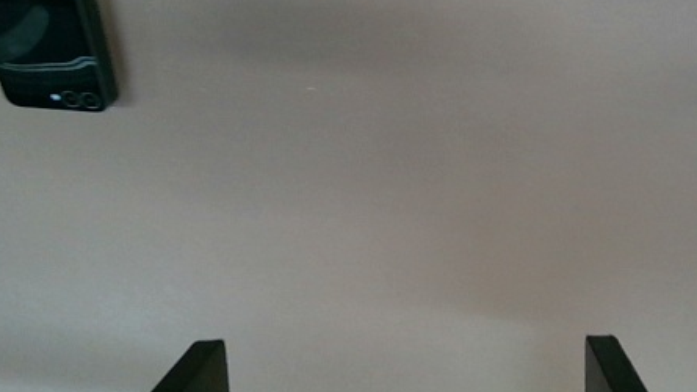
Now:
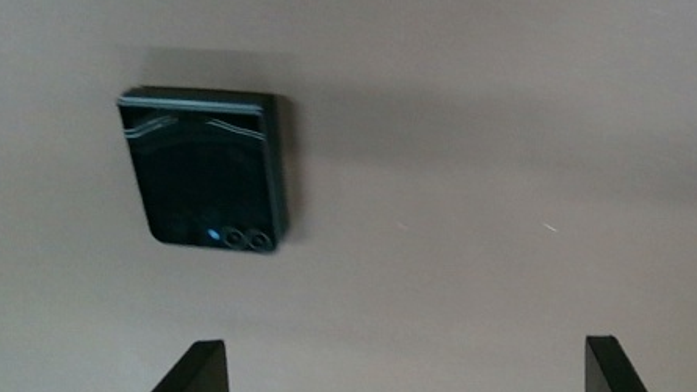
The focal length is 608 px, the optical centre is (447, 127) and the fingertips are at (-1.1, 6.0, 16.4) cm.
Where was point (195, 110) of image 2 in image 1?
out of view
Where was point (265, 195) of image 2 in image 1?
[90, 63]
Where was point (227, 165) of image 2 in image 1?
[60, 39]
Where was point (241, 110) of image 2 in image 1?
out of view
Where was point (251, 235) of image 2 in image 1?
[83, 97]
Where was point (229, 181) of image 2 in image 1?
[61, 52]
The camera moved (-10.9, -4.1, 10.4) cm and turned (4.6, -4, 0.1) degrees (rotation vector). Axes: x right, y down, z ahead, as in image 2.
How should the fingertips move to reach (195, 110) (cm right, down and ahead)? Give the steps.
Same point in image 1: out of view, so can't triangulate
Depth by eye ~ 27.3 cm
Right of the camera = (x - centre x) * depth / focal length = (195 - 447) * 27.3 / 608 = -11.3 cm
Down from the camera = (y - centre y) * depth / focal length = (110 - 127) * 27.3 / 608 = -0.8 cm
From the fingertips = (right, down, depth) - fingertips = (-11.3, -0.8, 27.3) - (-1.1, 6.0, 16.4) = (-10.2, -6.8, 10.9) cm
Between the fingers? no
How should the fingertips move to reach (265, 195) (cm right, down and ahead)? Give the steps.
Same point in image 1: (90, 63)
Lens distortion: small
Without the rotation = (90, 63) rotated by (-4.6, 4, -0.1) degrees = (146, 114)
Parallax in x = 146 - 265 = -119 px
Pixels from centre = 146 - 447 = -301 px
Depth = (focal length * move right - pixels from centre * move ahead) / parallax = (608 * (-10.9) - (-301) * 10.4) / (-119) = (-6627.2 - (-3130.4)) / (-119) = -3496.8 / (-119) = 29.4 cm
Right of the camera = (x - centre x) * depth / focal length = (265 - 447) * 29.4 / 608 = -8.8 cm
Down from the camera = (y - centre y) * depth / focal length = (195 - 127) * 29.4 / 608 = 3.3 cm
From the fingertips = (right, down, depth) - fingertips = (-8.8, 3.3, 29.4) - (-1.1, 6.0, 16.4) = (-7.7, -2.7, 13.0) cm
Between the fingers? no
